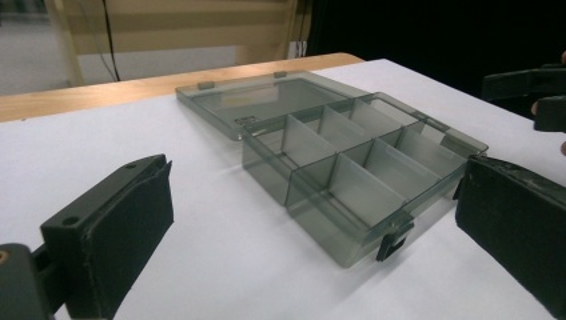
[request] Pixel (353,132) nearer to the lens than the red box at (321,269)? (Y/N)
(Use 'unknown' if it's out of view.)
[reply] unknown
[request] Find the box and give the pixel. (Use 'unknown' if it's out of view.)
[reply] (346,166)
